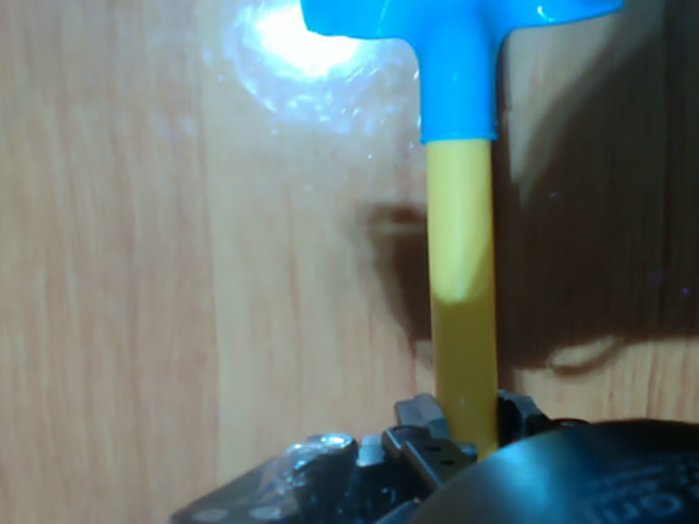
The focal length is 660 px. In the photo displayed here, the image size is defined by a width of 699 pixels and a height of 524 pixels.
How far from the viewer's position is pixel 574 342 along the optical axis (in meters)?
0.262

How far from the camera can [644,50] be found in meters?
0.224

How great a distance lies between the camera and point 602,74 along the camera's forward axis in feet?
0.747

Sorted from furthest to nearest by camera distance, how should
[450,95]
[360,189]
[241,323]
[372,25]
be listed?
[241,323], [360,189], [372,25], [450,95]

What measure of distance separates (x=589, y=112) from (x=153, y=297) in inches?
7.25

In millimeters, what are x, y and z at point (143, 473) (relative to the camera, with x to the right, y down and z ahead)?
(-96, 99, 308)

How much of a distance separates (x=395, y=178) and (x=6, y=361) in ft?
0.632

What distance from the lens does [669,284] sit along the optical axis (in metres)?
0.249

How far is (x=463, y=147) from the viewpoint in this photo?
0.180 meters

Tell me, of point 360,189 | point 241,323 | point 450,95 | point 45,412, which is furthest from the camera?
point 45,412

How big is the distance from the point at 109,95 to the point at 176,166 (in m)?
0.035

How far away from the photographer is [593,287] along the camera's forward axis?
0.830 feet

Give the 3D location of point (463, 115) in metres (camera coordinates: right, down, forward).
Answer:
(0.031, -0.040, 0.180)

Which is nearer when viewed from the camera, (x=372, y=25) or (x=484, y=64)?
(x=484, y=64)

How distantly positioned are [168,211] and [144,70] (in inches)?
2.12

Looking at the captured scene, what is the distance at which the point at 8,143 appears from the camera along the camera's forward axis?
10.23 inches

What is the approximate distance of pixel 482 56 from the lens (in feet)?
0.608

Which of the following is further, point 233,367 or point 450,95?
point 233,367

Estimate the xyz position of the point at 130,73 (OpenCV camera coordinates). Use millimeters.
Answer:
(-81, -70, 245)

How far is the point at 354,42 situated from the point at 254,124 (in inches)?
1.87

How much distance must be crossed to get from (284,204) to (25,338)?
134mm

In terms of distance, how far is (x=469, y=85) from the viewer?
18.2 cm

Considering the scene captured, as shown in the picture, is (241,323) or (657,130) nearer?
(657,130)
